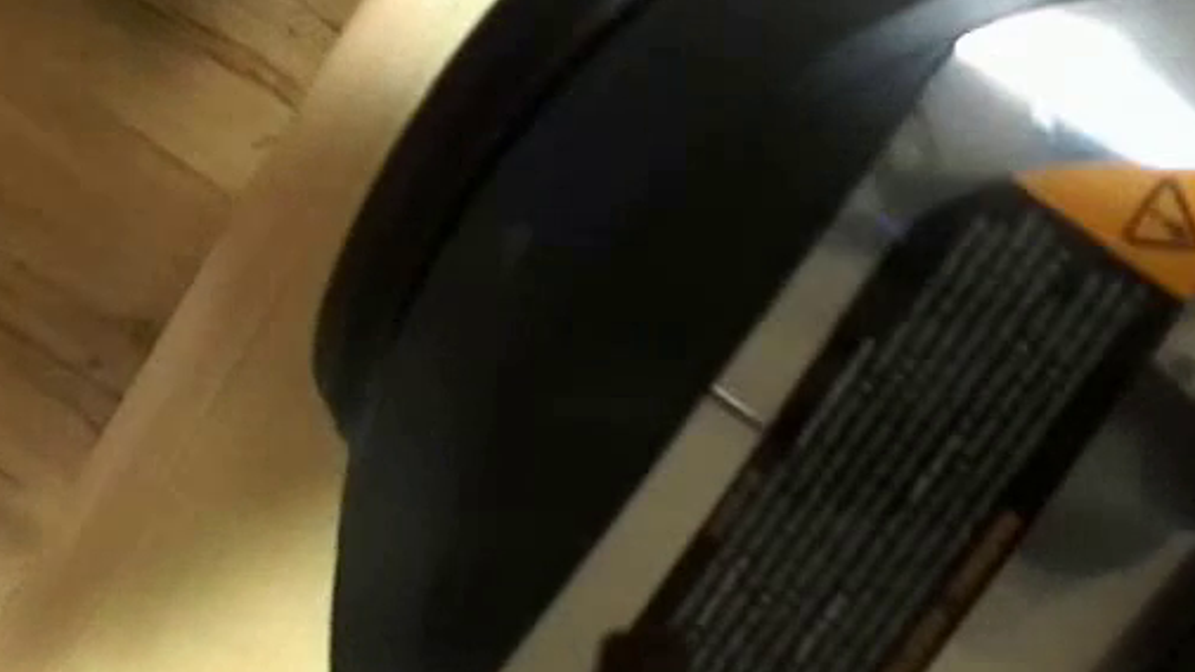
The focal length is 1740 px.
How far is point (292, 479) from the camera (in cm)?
50.8
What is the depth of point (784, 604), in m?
0.232
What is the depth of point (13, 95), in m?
1.273
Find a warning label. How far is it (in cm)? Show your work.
Pixel: (990, 344)
Edge pixels: (785, 407), (1003, 562)
Size in pixels = √((1003 − 785)² + (562 − 407)²) = 267 px
True size ≈ 3.5 cm
Depth = focal length × true size ÷ size in pixels = 1740 × 3.5 ÷ 267 = 22.8 cm
